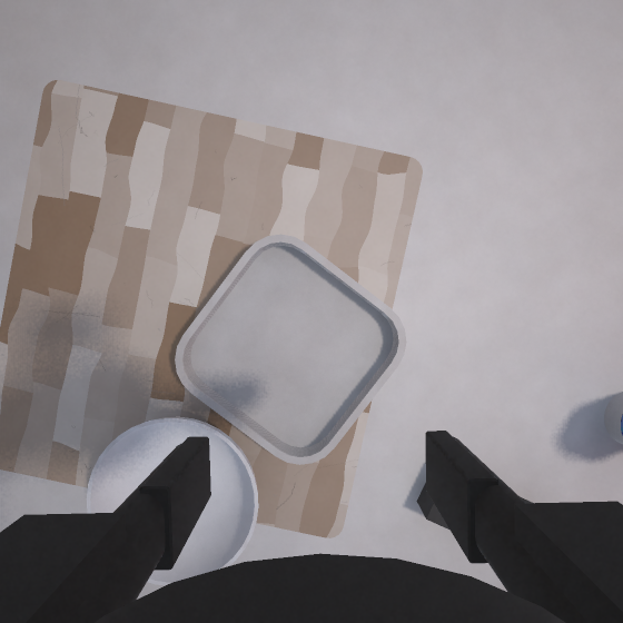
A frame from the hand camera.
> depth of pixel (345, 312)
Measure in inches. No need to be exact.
11
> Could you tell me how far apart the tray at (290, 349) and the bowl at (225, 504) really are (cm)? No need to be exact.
15
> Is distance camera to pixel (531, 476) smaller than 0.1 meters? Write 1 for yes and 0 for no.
0
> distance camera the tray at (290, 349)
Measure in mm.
273
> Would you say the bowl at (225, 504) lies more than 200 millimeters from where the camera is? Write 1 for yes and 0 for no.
1
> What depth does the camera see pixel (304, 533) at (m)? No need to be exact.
0.28
